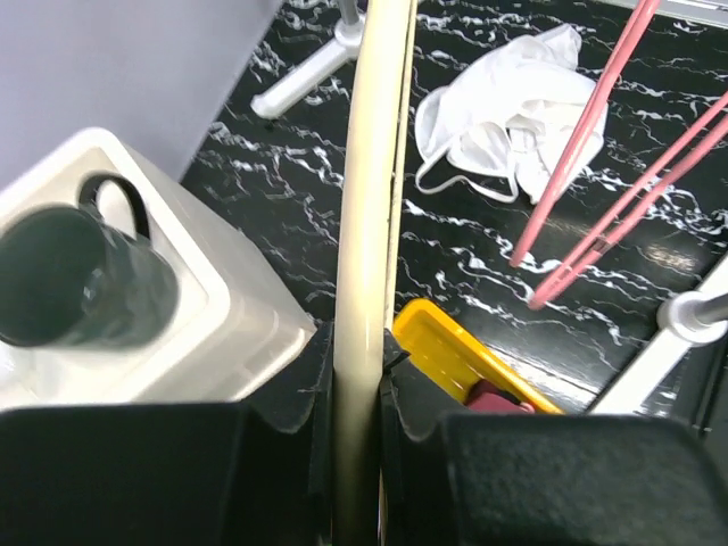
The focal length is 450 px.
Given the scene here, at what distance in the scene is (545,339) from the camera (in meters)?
0.522

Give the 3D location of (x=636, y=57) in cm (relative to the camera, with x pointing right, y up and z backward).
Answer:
(36.4, 29.6, -58.9)

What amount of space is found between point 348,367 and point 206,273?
259 mm

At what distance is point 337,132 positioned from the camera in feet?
2.091

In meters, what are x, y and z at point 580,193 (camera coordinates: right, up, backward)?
(0.272, 0.105, -0.557)

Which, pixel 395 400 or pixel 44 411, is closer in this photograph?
pixel 44 411

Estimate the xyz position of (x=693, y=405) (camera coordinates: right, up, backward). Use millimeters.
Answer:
(359, -141, -480)

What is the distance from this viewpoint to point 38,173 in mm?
348

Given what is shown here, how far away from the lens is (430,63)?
0.640 m

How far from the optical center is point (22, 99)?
1.404 ft

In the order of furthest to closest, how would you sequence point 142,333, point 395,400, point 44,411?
point 142,333
point 395,400
point 44,411

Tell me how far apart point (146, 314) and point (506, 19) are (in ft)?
2.065

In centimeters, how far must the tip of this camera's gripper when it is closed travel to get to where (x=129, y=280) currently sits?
19.9

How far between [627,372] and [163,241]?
480mm

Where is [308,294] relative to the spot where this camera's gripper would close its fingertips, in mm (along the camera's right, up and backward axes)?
(-73, -3, -435)

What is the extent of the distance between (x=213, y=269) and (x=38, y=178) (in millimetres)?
163

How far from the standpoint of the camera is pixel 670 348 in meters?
0.473

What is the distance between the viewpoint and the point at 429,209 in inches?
23.03

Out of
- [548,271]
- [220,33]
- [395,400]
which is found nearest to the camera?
[395,400]

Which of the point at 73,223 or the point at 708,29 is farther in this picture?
the point at 708,29

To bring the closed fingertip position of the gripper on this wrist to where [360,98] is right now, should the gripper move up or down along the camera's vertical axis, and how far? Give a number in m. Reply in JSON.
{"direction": "up", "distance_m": 0.063}

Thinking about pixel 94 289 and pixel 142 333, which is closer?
pixel 94 289

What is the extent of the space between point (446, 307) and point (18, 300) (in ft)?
1.380

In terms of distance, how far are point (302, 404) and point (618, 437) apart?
0.058 m

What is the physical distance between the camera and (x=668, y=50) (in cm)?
58.4

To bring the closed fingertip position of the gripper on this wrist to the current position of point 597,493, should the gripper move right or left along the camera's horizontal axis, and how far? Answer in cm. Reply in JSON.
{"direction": "right", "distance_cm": 1.8}

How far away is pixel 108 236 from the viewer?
273 mm
